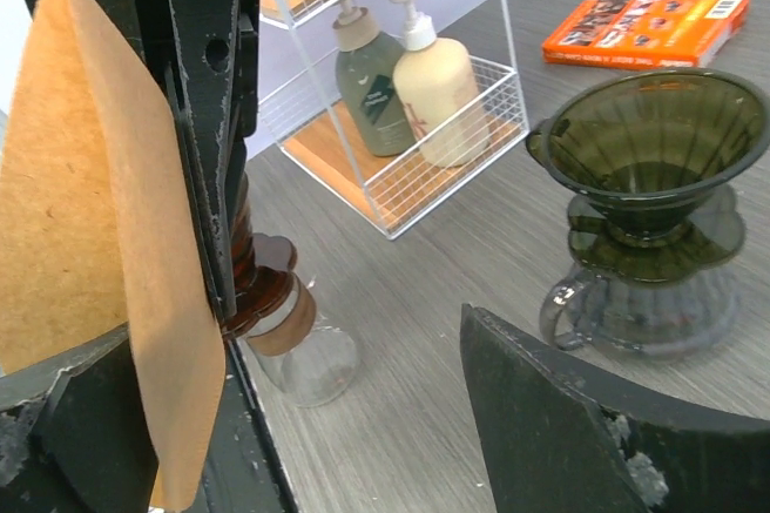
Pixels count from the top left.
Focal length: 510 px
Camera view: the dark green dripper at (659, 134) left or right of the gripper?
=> Right.
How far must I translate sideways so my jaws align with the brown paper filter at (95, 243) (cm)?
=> 5.0cm to the left.
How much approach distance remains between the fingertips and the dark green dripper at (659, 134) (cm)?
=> 16.6cm.
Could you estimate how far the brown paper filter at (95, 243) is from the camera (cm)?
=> 11.4cm.
